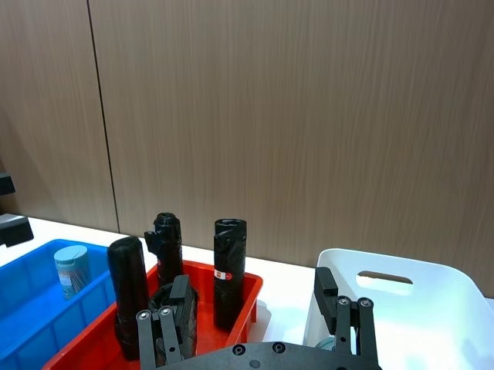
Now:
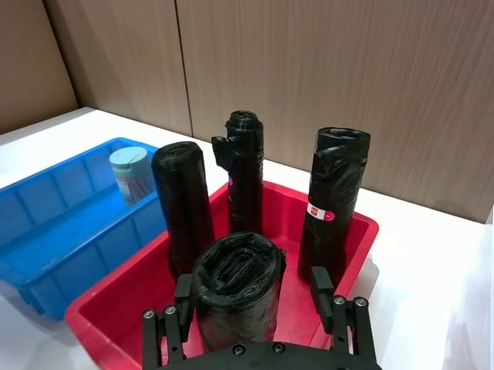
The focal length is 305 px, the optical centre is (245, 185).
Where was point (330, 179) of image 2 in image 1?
[225, 251]
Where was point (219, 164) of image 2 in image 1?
[150, 251]
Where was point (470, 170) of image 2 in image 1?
[320, 236]
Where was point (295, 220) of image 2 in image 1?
[208, 286]
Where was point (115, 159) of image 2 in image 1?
[59, 257]
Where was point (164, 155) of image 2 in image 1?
[116, 246]
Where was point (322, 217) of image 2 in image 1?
[224, 277]
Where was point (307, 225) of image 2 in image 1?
[215, 285]
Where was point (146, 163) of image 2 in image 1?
[87, 257]
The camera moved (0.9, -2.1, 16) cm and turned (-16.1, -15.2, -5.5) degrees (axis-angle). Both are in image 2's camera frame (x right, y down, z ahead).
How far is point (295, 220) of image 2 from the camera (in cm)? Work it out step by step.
Match in image 1: (208, 286)
Lens distortion: small
With the camera's turn undone = (208, 286) rotated by (16.1, 15.2, 5.5) degrees = (285, 197)
Shift in y = 197 - 220 = -23 px
Pixels from centre = 197 - 185 = 12 px
Depth = (focal length * move down - pixels from centre * move ahead) / shift = (305 * (-2.1) - 12 * 16) / (-23) = (-640.5 - 192) / (-23) = -832.5 / (-23) = 36.2 cm
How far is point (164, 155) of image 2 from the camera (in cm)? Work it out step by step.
Match in image 1: (116, 246)
Lens distortion: small
With the camera's turn undone = (116, 246) rotated by (16.1, 15.2, 5.5) degrees = (204, 150)
Shift in x = 204 - 164 = 40 px
Pixels from centre = 204 - 245 = -41 px
Depth = (focal length * move right - pixels from centre * move ahead) / shift = (305 * 0.9 - (-41) * 16) / 40 = (274.5 - (-656)) / 40 = 930.5 / 40 = 23.3 cm
